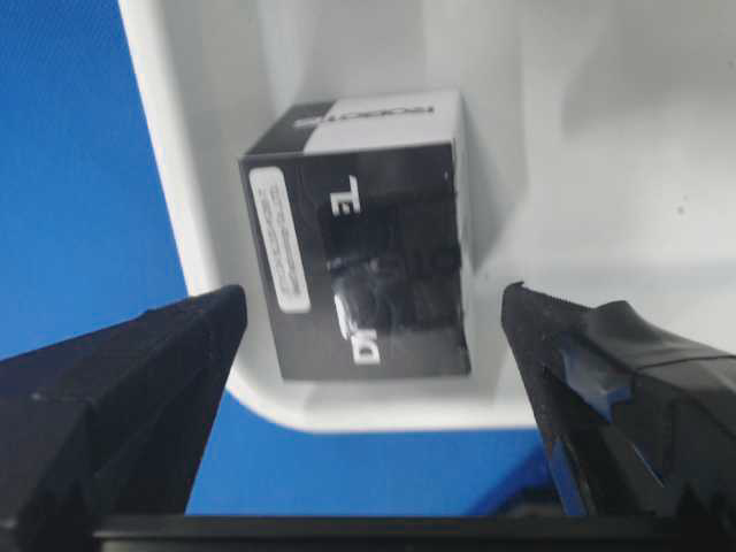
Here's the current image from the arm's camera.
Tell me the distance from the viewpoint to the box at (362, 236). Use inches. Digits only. 6.4
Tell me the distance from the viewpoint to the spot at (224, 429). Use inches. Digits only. 10.3
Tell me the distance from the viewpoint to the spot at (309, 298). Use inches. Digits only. 6.7
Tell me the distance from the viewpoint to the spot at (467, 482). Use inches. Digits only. 10.2
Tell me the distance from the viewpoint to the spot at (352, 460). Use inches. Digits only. 10.2
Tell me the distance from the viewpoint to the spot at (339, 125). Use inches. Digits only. 6.8
